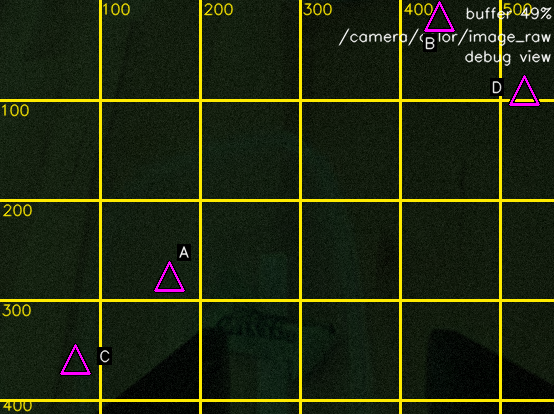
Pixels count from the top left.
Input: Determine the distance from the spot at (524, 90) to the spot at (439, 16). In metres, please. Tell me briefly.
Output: ~0.056m
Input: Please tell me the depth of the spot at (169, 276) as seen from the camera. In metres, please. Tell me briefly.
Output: Looks like 0.293m.
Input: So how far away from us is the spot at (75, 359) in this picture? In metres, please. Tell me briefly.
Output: Looks like 0.291m.
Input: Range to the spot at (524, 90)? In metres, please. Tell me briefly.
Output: 0.270m or so.
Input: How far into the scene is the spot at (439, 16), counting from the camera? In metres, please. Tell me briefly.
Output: Close to 0.303m.
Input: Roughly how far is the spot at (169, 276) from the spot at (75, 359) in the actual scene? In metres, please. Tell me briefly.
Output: 0.054m
